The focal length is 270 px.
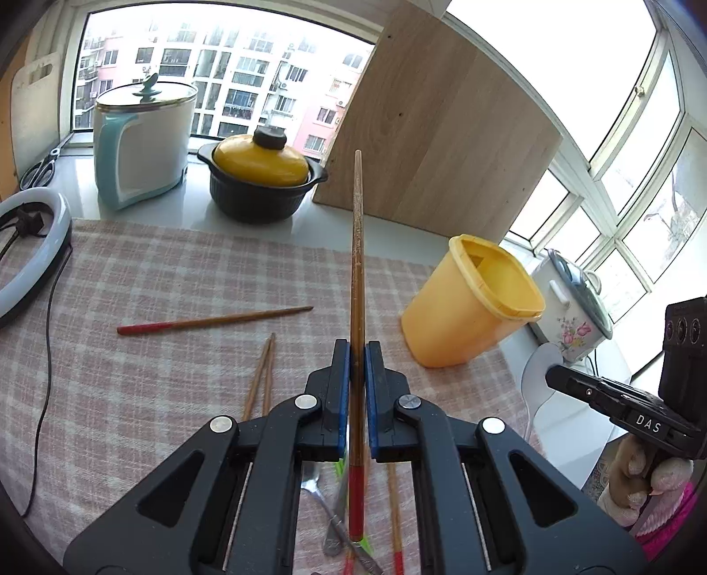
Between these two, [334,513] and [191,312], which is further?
[191,312]

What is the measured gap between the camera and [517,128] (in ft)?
1.462

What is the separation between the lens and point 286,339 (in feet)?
0.897

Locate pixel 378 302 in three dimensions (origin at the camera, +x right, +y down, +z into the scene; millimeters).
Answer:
(33, 30, 370)

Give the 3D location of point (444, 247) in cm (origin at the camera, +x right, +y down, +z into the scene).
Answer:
(20.2, -7.5, 58.7)

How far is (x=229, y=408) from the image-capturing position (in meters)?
0.201

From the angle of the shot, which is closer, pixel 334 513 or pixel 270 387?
pixel 334 513

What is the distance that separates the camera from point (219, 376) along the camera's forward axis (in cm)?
21.5

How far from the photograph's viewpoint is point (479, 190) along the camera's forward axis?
0.551 metres

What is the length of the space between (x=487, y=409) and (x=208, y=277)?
395mm

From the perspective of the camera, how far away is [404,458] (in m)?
0.066

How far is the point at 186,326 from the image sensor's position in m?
0.227

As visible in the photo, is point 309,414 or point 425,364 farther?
point 425,364

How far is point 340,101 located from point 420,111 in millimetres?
165

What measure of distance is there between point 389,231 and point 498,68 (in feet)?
1.345

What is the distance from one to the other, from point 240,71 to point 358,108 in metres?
0.218

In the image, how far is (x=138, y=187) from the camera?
26.9 cm
